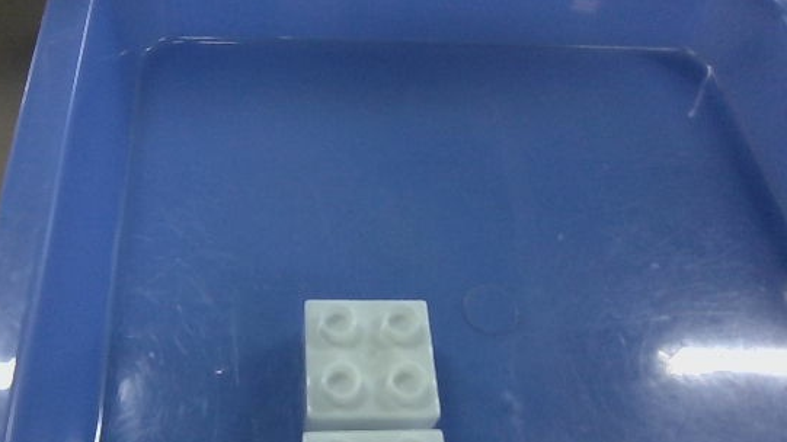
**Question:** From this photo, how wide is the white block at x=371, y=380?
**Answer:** 31mm or so.

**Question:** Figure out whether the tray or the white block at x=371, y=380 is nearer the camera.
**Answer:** That would be the white block.

